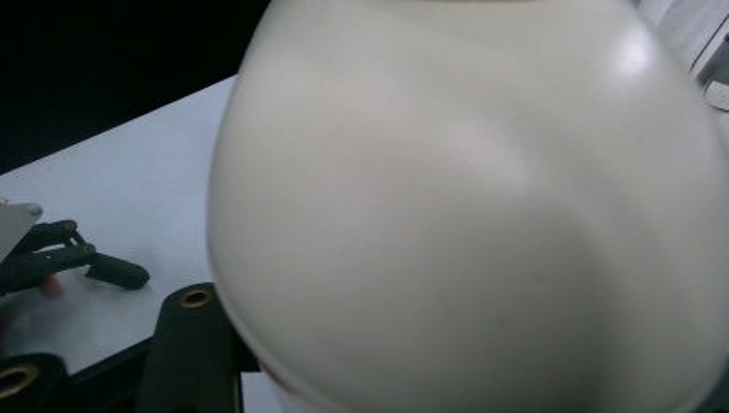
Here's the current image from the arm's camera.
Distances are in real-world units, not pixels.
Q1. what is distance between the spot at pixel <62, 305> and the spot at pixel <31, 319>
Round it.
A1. 2 cm.

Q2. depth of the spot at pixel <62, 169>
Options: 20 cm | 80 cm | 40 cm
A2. 40 cm

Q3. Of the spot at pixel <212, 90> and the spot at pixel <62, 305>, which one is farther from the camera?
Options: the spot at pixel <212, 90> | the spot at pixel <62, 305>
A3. the spot at pixel <212, 90>

